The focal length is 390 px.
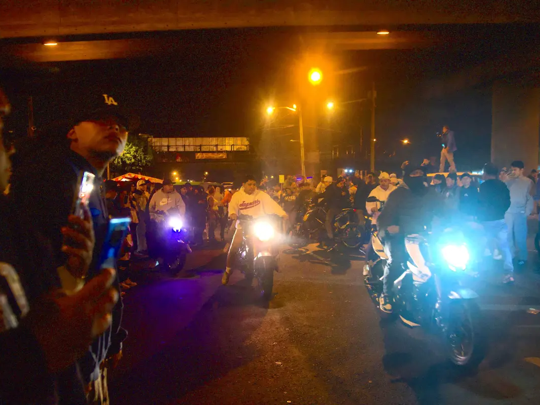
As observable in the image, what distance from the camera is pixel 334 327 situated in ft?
17.8

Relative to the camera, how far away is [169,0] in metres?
11.7

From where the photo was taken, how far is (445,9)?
40.4 feet

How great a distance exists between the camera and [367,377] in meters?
3.97

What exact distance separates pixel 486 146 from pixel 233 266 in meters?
32.2

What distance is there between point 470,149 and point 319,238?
30.3m

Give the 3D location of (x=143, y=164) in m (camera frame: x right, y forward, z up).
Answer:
(-14.94, 45.82, 4.52)

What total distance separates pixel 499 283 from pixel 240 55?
45.0 ft

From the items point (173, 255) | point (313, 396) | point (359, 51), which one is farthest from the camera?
point (359, 51)

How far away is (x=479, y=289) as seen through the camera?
277 inches

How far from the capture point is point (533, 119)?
1525cm

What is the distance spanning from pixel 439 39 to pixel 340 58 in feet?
15.9

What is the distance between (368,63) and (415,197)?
51.4 ft

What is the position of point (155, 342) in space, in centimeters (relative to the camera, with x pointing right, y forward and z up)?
(-148, 497, -180)

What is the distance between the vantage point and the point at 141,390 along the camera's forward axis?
3.77 metres

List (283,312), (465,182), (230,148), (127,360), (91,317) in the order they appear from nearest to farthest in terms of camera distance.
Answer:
(91,317) < (127,360) < (283,312) < (465,182) < (230,148)

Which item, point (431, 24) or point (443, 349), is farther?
point (431, 24)

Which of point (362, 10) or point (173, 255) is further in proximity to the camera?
point (362, 10)

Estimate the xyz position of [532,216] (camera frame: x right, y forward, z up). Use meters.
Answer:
(6.49, 9.84, -0.36)

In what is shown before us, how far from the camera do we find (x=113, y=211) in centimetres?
812

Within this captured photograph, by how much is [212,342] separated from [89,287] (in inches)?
159

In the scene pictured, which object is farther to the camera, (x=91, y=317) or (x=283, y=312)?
(x=283, y=312)

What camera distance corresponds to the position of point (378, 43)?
16.0 meters
